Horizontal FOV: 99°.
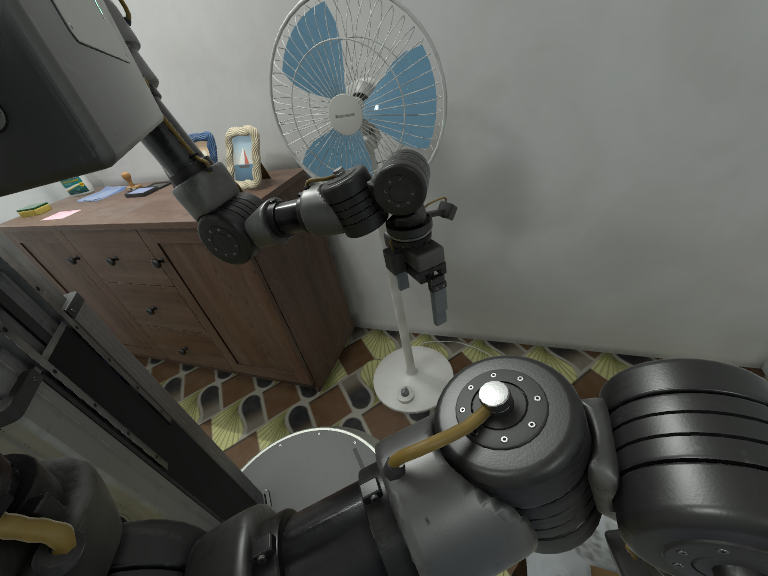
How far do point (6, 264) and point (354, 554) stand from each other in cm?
44.8

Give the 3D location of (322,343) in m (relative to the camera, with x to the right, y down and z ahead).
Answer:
(-0.256, 0.231, 1.355)

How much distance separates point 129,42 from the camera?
0.43 meters

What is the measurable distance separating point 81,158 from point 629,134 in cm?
107.4

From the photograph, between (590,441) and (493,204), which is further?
(493,204)

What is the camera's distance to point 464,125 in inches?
36.77

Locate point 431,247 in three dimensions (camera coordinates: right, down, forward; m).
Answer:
(0.068, -0.058, 0.466)

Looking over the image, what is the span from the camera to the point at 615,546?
20.6 cm

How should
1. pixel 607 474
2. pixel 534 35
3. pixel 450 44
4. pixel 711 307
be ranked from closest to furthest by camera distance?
pixel 607 474 → pixel 534 35 → pixel 450 44 → pixel 711 307

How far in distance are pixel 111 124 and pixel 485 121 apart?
92.1 centimetres

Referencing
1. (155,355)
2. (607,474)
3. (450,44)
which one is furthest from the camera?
(155,355)

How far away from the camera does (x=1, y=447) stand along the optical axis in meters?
0.29

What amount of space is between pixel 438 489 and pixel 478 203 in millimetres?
1022

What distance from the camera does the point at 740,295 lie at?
982mm

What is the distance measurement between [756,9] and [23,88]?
1131 mm

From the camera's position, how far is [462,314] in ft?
4.50

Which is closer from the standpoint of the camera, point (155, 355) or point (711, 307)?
point (711, 307)

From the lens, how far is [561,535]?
16.2cm

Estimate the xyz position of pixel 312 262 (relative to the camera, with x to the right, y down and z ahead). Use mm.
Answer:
(-276, -98, 1255)

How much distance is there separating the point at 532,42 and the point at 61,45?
927mm

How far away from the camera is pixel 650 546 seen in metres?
0.13

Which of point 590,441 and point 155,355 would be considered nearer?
point 590,441

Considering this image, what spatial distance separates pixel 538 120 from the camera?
0.87 meters
